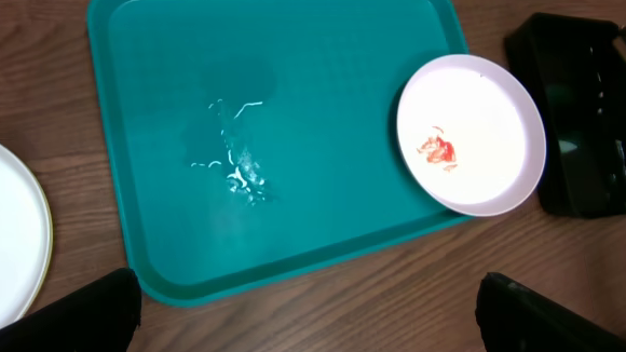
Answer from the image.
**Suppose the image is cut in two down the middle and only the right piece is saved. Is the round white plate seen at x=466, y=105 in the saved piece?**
Yes

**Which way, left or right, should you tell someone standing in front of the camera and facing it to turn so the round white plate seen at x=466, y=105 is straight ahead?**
Left

